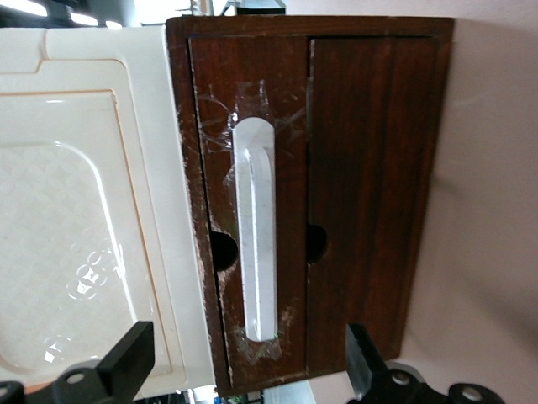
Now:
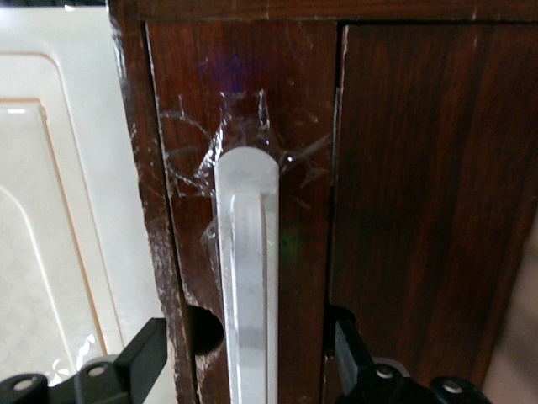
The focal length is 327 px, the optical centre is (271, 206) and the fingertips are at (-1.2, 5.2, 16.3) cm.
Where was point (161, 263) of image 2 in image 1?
[195, 201]
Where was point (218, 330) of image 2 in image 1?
[233, 251]
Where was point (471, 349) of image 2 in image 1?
[403, 252]
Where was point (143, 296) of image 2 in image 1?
[180, 229]
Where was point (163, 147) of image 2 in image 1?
[199, 119]
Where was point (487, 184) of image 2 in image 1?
[403, 137]
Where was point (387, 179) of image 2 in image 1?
[341, 135]
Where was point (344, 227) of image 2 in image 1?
[317, 169]
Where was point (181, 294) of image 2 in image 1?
[209, 223]
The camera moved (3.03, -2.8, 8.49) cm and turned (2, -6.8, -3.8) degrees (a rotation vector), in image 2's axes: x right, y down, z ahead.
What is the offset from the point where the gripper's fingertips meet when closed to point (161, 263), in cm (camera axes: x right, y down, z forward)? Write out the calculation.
In image 1: (195, 201)
Lens distortion: small
Without the rotation = (195, 201) rotated by (-2, 6.8, 3.8) degrees = (235, 209)
Shift in x = 235 - 161 = 74 px
Pixels from centre = 235 - 271 = -36 px
Depth = (focal length * move right - pixels from centre * move ahead) / shift = (327 * 3.03 - (-36) * 8.49) / 74 = (990.81 - (-305.64)) / 74 = 1296.45 / 74 = 17.5 cm
Right of the camera = (x - centre x) * depth / focal length = (161 - 271) * 17.5 / 327 = -5.9 cm
Down from the camera = (y - centre y) * depth / focal length = (263 - 206) * 17.5 / 327 = 3.1 cm
Offset = (right, down, depth) - fingertips = (-5.9, 3.1, 17.5) - (-1.2, 5.2, 16.3) = (-4.7, -2.1, 1.2) cm
Would the fingertips close on that exact spot? no
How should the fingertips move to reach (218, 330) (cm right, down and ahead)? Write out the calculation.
In image 1: (233, 251)
Lens distortion: small
Without the rotation = (233, 251) rotated by (-2, 6.8, 3.8) degrees = (269, 261)
Shift in y = 261 - 330 = -69 px
Pixels from centre = 261 - 206 = 55 px
Depth = (focal length * move down - pixels from centre * move ahead) / shift = (327 * (-2.8) - 55 * 8.49) / (-69) = (-915.6 - 466.95) / (-69) = -1382.55 / (-69) = 20.0 cm
Right of the camera = (x - centre x) * depth / focal length = (218 - 271) * 20.0 / 327 = -3.2 cm
Down from the camera = (y - centre y) * depth / focal length = (330 - 206) * 20.0 / 327 = 7.6 cm
Offset = (right, down, depth) - fingertips = (-3.2, 7.6, 20.0) - (-1.2, 5.2, 16.3) = (-2.0, 2.4, 3.7) cm
Would the fingertips close on that exact spot? no
